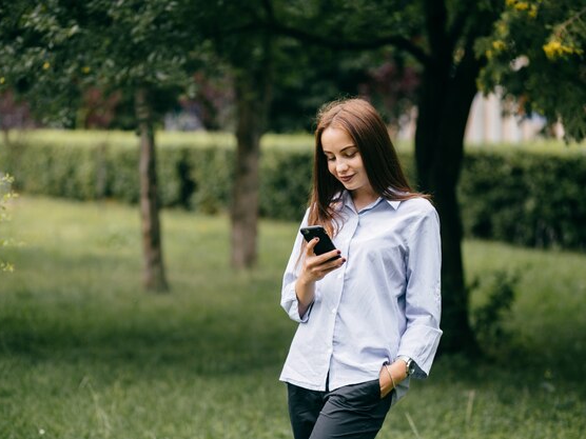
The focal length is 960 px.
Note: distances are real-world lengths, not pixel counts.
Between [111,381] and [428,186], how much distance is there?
3.08 m

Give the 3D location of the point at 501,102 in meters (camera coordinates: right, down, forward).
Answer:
(1.94, -1.09, 8.98)

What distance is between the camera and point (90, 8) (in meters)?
6.44

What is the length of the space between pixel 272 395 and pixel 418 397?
1065 mm

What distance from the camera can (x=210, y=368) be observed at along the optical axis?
7.86 m

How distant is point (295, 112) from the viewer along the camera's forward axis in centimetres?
2442

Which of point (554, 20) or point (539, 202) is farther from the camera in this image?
point (539, 202)

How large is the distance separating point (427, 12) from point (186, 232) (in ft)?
36.4

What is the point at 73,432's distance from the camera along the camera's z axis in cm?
567

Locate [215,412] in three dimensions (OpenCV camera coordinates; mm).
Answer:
(-519, 1292, 6425)

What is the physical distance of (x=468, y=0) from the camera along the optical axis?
22.8 feet

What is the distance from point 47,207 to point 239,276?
38.6 feet

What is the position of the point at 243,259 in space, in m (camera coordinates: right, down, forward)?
(-0.69, 0.56, 13.53)

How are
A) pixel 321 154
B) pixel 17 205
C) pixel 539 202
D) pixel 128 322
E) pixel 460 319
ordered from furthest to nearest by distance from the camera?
pixel 17 205
pixel 539 202
pixel 128 322
pixel 460 319
pixel 321 154

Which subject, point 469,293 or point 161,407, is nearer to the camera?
point 161,407

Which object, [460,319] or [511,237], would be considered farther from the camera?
[511,237]

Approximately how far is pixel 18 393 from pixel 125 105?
13.4 feet

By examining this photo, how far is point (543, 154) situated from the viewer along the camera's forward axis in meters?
14.9

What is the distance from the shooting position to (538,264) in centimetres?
1341

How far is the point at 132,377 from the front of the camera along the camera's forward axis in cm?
730

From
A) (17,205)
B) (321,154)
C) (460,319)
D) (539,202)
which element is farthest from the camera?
(17,205)

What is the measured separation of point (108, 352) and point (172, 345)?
714 mm

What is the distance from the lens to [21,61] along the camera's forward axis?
20.8ft
